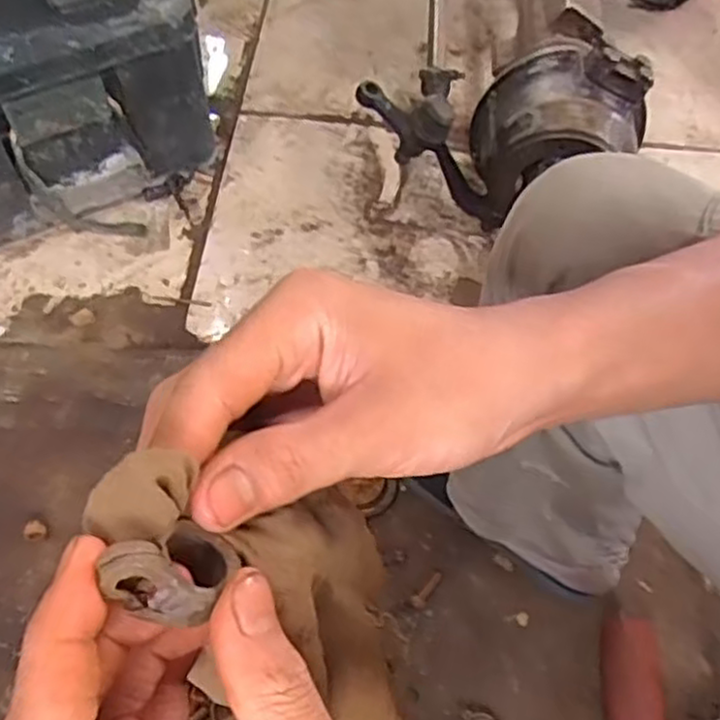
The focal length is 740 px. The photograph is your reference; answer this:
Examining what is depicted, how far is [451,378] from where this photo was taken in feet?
0.685

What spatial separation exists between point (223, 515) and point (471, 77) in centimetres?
111.4

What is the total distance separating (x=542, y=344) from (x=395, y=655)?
543mm

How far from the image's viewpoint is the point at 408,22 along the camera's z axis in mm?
1202

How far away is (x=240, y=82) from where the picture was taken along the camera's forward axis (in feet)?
3.776

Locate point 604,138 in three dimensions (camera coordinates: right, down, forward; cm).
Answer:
(25.8, -22.9, 80.7)

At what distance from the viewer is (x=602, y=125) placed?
31.73 inches

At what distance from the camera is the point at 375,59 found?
1179 millimetres

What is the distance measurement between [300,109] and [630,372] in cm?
96.2

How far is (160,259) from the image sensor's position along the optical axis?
969 mm

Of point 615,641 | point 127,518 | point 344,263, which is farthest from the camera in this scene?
point 344,263

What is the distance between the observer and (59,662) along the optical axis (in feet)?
0.465

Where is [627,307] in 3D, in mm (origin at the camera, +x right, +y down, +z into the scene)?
(89, -16, 247)

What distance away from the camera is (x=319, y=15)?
1.224 metres

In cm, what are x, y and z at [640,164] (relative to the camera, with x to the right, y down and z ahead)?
(13.4, -9.2, 36.4)

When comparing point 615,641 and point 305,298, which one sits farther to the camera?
point 615,641

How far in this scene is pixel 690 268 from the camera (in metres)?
0.265

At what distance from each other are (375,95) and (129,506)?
0.806m

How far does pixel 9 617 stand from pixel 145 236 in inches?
19.81

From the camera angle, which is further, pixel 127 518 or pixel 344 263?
pixel 344 263

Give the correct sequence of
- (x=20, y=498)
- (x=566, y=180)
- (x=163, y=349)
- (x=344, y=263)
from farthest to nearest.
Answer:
(x=344, y=263)
(x=163, y=349)
(x=20, y=498)
(x=566, y=180)

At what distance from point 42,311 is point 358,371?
0.807 metres

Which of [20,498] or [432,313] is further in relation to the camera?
[20,498]
